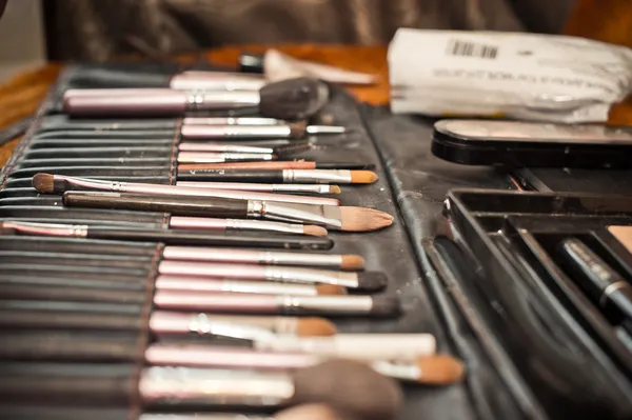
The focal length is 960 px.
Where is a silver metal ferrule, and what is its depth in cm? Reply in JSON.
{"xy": [214, 387], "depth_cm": 39.8}
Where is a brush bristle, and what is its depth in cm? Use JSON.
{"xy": [293, 98], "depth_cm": 62.1}
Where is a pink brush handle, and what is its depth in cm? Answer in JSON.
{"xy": [215, 302], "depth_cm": 43.9}
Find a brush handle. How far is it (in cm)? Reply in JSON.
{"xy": [160, 203], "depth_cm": 50.5}
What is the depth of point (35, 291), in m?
0.435
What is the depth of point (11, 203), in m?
0.514
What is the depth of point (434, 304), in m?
0.459
